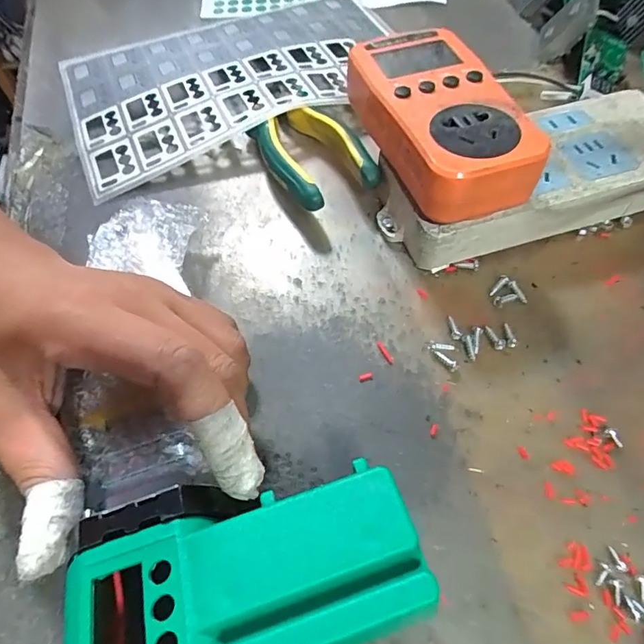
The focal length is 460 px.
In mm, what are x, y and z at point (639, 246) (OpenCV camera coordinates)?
(184, -44, 267)

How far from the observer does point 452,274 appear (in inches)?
10.23

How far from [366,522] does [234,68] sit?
32.9 cm

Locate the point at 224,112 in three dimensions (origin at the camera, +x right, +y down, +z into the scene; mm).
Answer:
(-67, -143, 312)

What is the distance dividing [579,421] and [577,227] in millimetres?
113

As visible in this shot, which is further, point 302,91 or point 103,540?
point 302,91

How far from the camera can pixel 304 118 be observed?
30.8 centimetres

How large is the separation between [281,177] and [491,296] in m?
0.140

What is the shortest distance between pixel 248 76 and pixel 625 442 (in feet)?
1.063

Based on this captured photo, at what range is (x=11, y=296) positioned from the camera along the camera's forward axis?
6.69 inches

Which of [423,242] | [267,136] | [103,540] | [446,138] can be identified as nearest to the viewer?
[103,540]

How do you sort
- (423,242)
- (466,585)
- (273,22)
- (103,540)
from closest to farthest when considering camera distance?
1. (103,540)
2. (466,585)
3. (423,242)
4. (273,22)

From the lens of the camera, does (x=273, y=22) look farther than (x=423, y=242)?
Yes

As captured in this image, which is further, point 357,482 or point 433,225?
point 433,225

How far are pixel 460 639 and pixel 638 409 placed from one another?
0.431ft

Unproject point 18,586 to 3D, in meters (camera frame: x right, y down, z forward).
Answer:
(-0.119, 0.104, 0.185)

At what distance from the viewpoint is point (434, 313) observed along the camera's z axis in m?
0.246

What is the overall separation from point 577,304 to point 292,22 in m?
0.328

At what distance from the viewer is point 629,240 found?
0.887 ft

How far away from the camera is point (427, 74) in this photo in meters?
0.240

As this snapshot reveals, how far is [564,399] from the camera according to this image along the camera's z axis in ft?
0.725

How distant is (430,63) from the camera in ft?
0.805

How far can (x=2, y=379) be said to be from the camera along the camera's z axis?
168mm
